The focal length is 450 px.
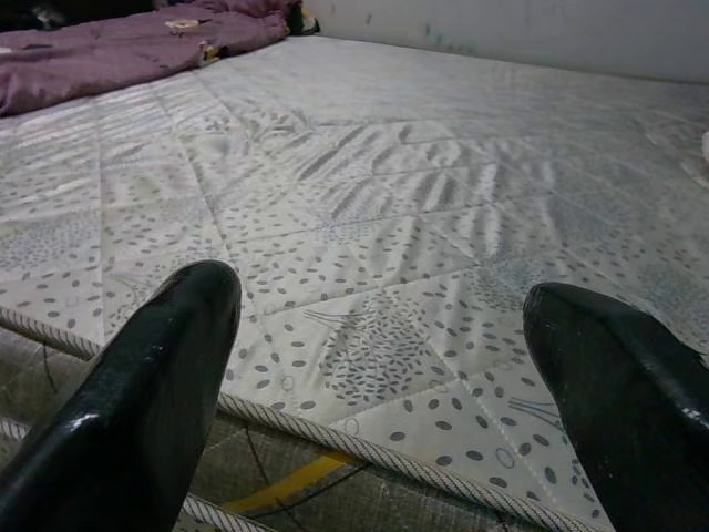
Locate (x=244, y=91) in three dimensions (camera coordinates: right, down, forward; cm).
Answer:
(-20.3, -31.6, 81.4)

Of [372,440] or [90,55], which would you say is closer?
[372,440]

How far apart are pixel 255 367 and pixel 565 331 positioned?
22.3 centimetres

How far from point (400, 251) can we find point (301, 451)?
0.669 ft

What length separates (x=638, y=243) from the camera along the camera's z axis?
44.5cm

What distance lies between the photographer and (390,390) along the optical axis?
268mm

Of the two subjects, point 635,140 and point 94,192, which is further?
point 635,140

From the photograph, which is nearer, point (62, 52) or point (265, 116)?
point (265, 116)

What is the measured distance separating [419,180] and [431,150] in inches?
4.33

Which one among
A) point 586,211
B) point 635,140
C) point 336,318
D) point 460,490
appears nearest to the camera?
point 460,490

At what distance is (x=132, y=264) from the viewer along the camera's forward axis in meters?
0.358

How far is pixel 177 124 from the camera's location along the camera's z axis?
2.108 feet

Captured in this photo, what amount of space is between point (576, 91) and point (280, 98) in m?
0.688

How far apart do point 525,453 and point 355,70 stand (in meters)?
0.967

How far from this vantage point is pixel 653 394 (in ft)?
0.203

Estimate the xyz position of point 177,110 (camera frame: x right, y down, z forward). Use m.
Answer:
(-0.279, -0.244, 0.702)

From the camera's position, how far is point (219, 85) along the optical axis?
2.763ft

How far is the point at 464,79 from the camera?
103.9 centimetres

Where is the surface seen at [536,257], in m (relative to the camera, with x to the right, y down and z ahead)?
(0.162, -0.008, 0.405)

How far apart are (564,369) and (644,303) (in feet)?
1.101

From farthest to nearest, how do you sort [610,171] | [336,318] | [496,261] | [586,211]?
[610,171] → [586,211] → [496,261] → [336,318]

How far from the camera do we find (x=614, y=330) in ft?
0.235

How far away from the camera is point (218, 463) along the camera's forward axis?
9.94 inches
